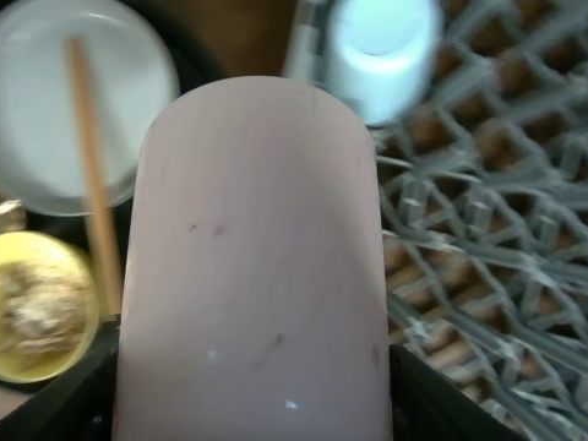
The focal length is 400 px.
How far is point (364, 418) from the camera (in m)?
0.073
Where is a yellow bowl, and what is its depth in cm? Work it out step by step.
Pixel: (14, 246)
Edges: (6, 380), (49, 236)
Size in pixels = √((49 − 6)² + (380 − 236)²) = 150 px
Real size ≈ 12.0 cm
Depth = focal length × real size ÷ size in pixels = 400 × 12.0 ÷ 150 = 32.0 cm
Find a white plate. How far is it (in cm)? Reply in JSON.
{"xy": [16, 116], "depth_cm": 35.5}
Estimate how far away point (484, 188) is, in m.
0.303
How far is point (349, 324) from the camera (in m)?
0.077
